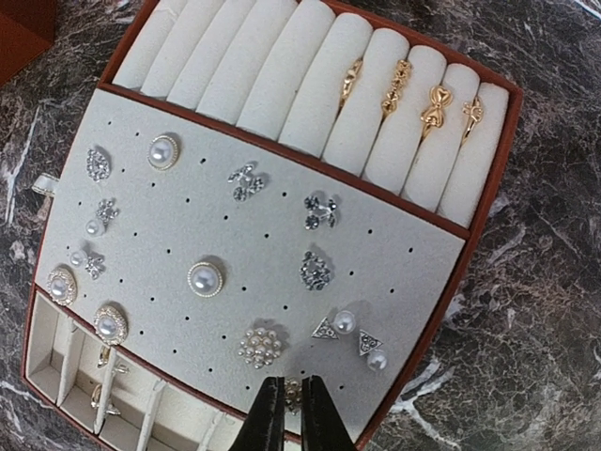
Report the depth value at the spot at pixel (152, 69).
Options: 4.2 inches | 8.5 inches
4.2 inches
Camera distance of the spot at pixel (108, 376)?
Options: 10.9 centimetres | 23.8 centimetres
10.9 centimetres
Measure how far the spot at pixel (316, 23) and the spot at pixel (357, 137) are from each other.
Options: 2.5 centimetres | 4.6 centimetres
4.6 centimetres
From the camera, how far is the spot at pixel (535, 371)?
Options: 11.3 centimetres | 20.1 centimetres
11.3 centimetres
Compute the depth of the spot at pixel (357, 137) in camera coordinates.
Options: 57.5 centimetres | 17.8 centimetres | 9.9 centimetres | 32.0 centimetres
9.9 centimetres
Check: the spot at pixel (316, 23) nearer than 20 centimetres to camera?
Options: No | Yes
Yes
